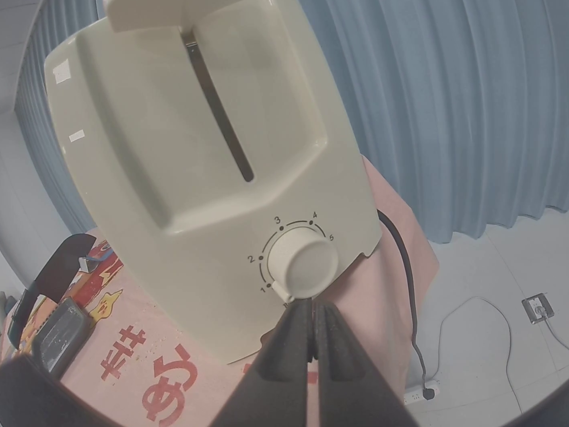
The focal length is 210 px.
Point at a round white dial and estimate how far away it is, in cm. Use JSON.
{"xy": [302, 260], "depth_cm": 8.0}
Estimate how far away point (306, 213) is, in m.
0.09
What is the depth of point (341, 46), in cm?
68.1
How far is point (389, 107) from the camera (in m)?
0.74
